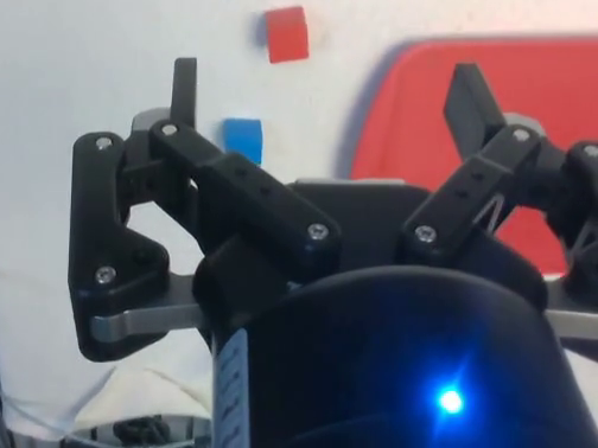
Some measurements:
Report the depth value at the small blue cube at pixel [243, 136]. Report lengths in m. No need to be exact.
0.58 metres
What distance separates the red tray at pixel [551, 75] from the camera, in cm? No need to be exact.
57 centimetres
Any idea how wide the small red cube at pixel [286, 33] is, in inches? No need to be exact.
1 inch
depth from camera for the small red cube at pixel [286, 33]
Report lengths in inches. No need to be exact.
20 inches
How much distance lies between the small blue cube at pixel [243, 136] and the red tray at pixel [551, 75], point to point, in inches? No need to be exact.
10 inches
